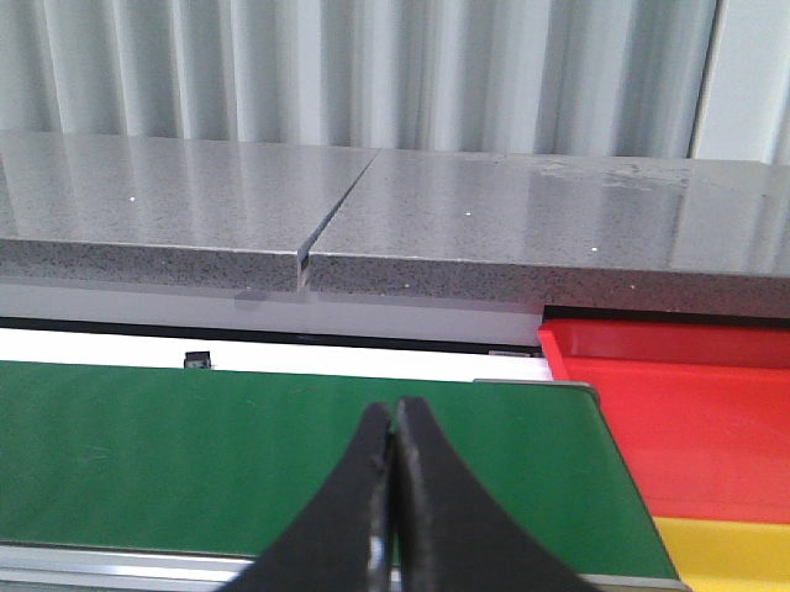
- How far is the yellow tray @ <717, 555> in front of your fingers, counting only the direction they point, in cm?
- Approx. 16.3 centimetres.
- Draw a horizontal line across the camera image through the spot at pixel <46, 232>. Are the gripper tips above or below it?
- Below.
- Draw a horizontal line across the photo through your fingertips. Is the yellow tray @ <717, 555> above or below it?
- Below.
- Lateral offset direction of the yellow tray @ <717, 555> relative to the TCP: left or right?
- Right.
